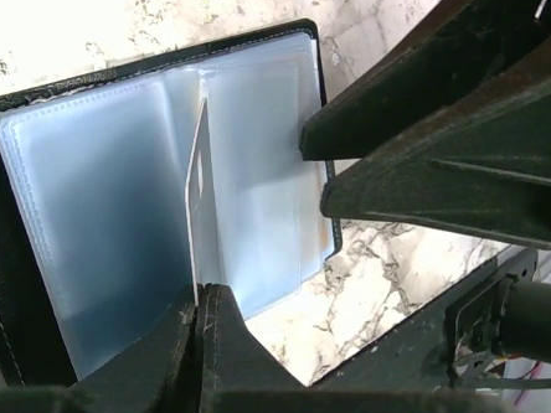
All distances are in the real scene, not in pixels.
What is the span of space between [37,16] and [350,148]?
0.386 ft

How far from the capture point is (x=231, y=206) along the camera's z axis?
185mm

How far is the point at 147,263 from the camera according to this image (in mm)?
155

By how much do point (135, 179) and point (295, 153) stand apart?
0.076 m

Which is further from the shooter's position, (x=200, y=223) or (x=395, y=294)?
(x=395, y=294)

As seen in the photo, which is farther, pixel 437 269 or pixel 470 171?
pixel 437 269

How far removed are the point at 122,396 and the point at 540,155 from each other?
15.3 centimetres

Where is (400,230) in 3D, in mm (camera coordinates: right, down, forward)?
(71, 14, 317)

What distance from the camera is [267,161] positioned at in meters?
0.197

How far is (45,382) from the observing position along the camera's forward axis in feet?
0.461

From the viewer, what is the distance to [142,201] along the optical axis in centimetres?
15.2

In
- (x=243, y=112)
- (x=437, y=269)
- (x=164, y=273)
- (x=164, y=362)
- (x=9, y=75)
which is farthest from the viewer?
(x=437, y=269)

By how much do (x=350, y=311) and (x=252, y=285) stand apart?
98mm

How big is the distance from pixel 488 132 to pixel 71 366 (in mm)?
140

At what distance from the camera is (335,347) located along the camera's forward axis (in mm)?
273

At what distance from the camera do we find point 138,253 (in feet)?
0.500

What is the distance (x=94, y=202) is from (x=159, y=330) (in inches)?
2.03

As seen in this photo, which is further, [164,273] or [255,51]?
[255,51]

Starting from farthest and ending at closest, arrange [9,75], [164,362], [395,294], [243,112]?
[395,294], [243,112], [9,75], [164,362]

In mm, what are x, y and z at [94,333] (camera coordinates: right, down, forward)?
(-50, 35, 144)

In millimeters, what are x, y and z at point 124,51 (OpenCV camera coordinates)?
(-46, -47, 161)

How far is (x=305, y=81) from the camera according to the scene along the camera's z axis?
211 mm

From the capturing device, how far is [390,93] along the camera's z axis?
19.8 centimetres
